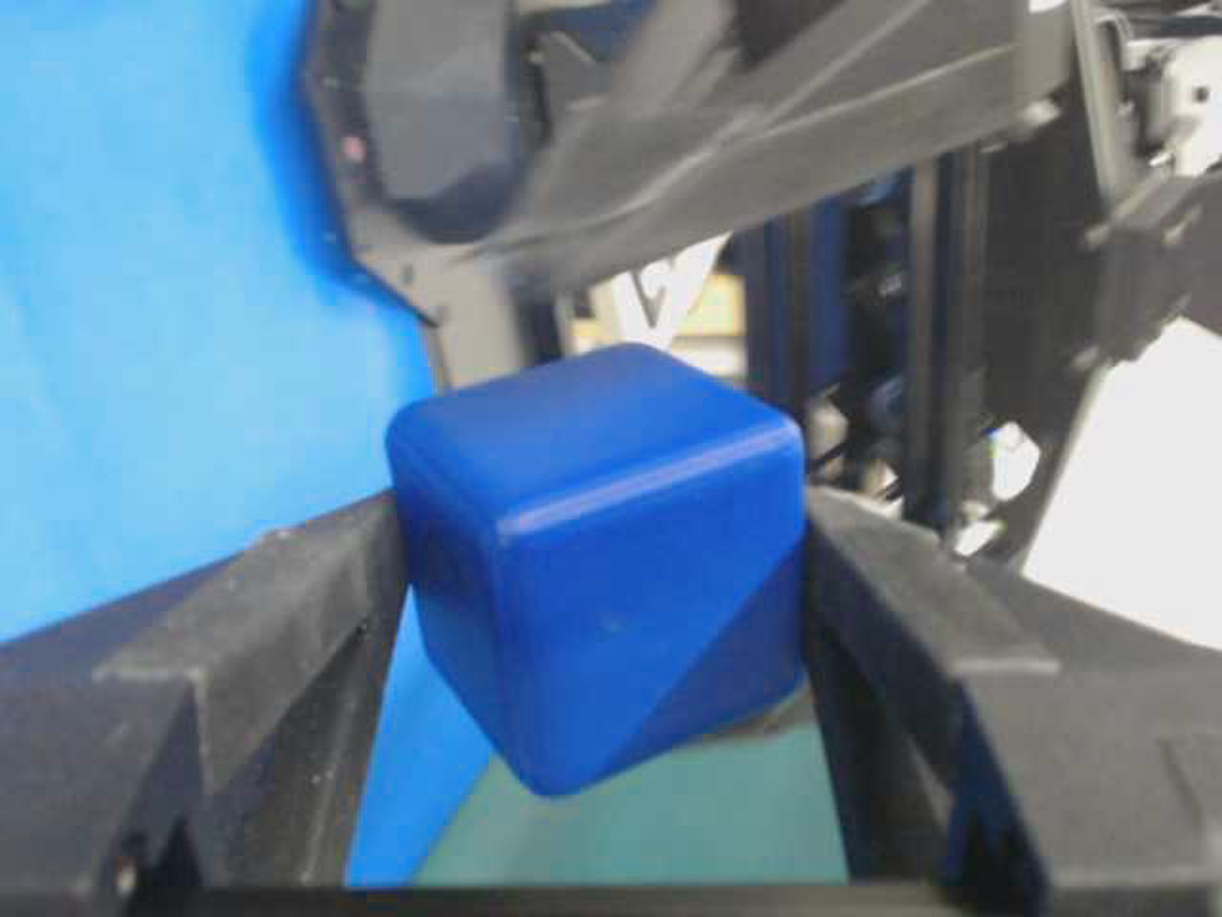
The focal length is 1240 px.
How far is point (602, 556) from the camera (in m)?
0.128
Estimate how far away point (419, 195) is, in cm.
58.7
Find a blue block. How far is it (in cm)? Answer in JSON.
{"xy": [604, 524], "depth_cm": 12.7}
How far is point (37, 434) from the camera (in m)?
0.424
